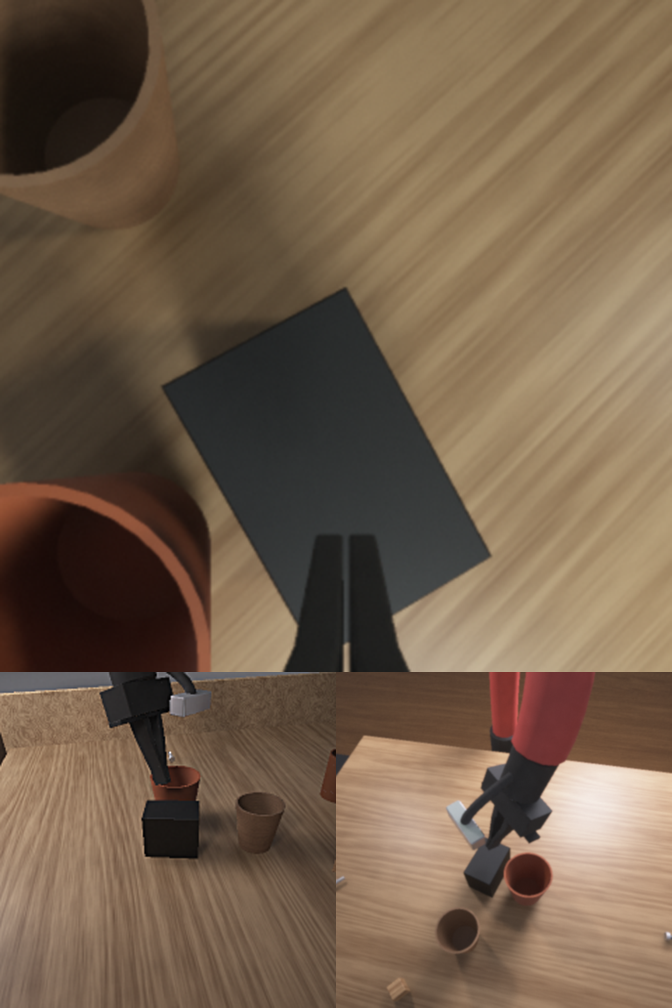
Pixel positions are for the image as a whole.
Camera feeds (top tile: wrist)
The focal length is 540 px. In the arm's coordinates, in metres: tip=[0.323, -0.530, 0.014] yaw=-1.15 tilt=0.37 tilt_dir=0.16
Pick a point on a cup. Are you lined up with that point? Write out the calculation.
Cup: at (22, 660)
Where the gripper would land: (330, 526)
Gap right in the picture ≈ -0.097 m
Gap up in the picture ≈ -0.051 m
Picture right, in the arm's axes = (cos(yaw), sin(yaw)) = (cos(-1.15), sin(-1.15)) = (0.408, -0.913)
Picture up, in the arm's axes = (-sin(yaw), cos(yaw)) = (0.913, 0.408)
Move = gap right * picture right + gap up * picture up = -0.097 * (0.408, -0.913) + (-0.051) * (0.913, 0.408) = (-0.086, 0.068) m
New position = tip + move = (0.323, -0.530) + (-0.086, 0.068) = (0.237, -0.462) m
Length of the move = sqrt((-0.086)^2 + 0.068^2) = 0.110 m
Lined up (within 0.02 m)? 0.110 >= 0.02, so no
